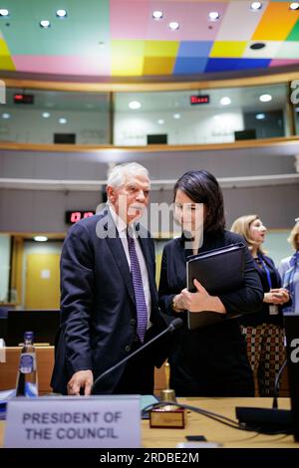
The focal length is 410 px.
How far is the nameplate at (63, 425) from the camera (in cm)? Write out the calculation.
Opposite edges: (5, 421), (140, 421)
Real size across the line of sight ≈ 26.5 cm
Size in pixels = 140 − 5 = 135 px
Distance = focal length × real size ÷ size in pixels = 410 × 26.5 ÷ 135 = 80.5 cm
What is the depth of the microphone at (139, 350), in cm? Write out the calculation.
Opposite edges: (92, 386), (181, 319)
Real size across the line of sight ≈ 28.6 cm
Size in pixels = √((181 − 92)² + (386 − 319)²) = 111 px
Distance = focal length × real size ÷ size in pixels = 410 × 28.6 ÷ 111 = 105.6 cm
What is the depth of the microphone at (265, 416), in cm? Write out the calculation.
Opposite edges: (286, 361), (286, 434)
Real size across the line of sight ≈ 17.2 cm
Size in pixels = 434 − 361 = 73 px
Distance = focal length × real size ÷ size in pixels = 410 × 17.2 ÷ 73 = 96.6 cm
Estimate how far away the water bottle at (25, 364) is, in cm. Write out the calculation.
Opposite edges: (27, 331), (26, 397)
Real size across the line of sight ≈ 18.5 cm
Size in pixels = √((27 − 26)² + (397 − 331)²) = 66 px
Distance = focal length × real size ÷ size in pixels = 410 × 18.5 ÷ 66 = 114.9 cm
